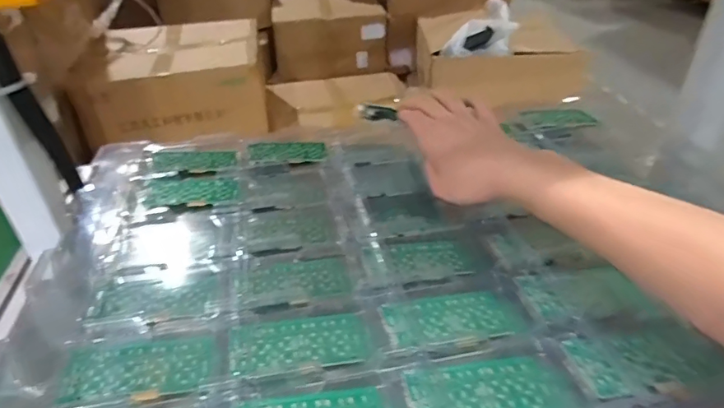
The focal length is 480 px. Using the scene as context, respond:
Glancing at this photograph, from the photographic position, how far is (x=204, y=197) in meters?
0.497

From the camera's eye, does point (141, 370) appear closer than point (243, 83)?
Yes

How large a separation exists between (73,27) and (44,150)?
121.3 centimetres

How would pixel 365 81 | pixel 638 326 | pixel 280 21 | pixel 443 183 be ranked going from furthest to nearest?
pixel 280 21
pixel 365 81
pixel 443 183
pixel 638 326

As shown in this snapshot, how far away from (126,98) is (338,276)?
1.270 meters

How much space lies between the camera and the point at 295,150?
0.579 meters

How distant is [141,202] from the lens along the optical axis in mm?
484

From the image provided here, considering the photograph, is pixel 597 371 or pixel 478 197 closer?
pixel 597 371

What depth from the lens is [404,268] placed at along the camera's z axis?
0.414m

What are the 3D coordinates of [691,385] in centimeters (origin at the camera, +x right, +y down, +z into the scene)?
(21.8, 12.0, 31.9)

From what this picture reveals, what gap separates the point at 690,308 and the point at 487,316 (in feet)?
0.451

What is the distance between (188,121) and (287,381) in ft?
4.296

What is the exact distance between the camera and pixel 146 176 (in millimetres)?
525

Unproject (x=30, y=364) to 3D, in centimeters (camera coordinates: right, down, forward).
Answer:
(-23.9, 11.6, 34.8)

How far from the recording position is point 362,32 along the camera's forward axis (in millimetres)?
2196

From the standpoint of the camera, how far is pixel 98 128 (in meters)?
1.448

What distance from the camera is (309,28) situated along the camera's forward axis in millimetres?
2189

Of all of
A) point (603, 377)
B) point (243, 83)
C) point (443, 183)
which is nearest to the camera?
point (603, 377)

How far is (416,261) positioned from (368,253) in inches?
1.68

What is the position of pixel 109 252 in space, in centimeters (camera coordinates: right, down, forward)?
(-22.5, 4.4, 43.0)

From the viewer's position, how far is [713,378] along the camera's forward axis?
12.66 inches

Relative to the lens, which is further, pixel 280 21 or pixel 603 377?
pixel 280 21

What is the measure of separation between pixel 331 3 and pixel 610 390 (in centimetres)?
238.9
